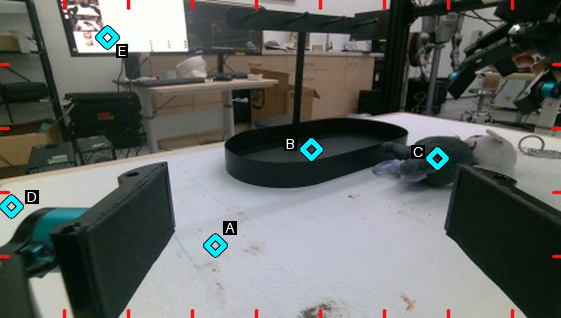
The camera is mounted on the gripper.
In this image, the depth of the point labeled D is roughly 28cm.
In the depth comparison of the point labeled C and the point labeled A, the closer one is the point labeled A.
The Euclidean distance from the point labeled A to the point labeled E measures 159cm.
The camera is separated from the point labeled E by 142cm.
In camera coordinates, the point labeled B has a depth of 45cm.
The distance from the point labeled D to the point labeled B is 36cm.
